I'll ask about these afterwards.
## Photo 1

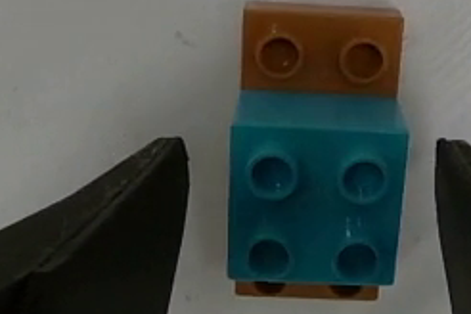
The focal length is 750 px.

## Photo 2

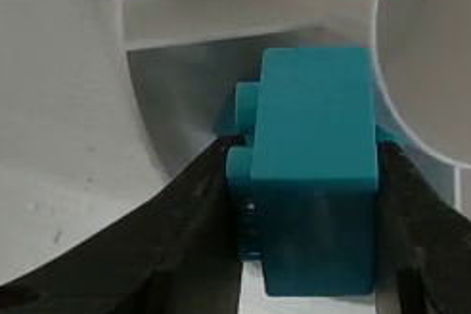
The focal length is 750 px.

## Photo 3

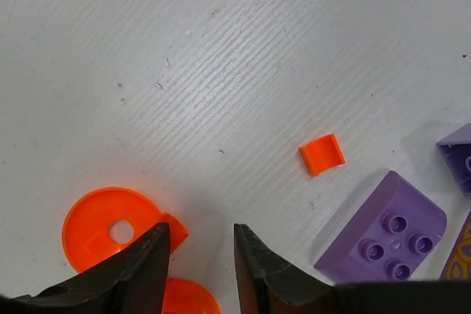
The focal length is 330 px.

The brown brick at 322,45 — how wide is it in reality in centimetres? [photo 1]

My estimate is 1.7cm.

